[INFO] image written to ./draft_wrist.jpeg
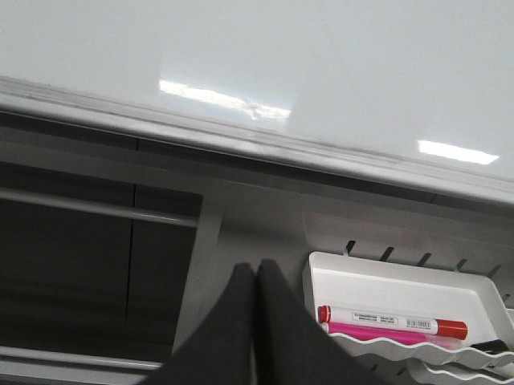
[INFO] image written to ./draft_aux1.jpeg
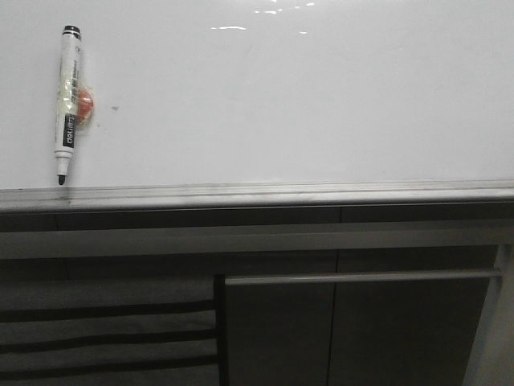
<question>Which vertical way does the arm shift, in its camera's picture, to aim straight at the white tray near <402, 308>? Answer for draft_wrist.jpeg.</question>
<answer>down</answer>
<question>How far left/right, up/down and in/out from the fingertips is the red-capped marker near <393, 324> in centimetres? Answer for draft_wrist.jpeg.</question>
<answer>right by 12.5, down by 17.9 and forward by 19.7</answer>
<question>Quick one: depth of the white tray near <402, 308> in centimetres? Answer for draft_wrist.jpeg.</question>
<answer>38.4</answer>
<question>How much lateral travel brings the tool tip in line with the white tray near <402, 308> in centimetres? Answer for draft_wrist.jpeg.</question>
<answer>right by 14.0</answer>
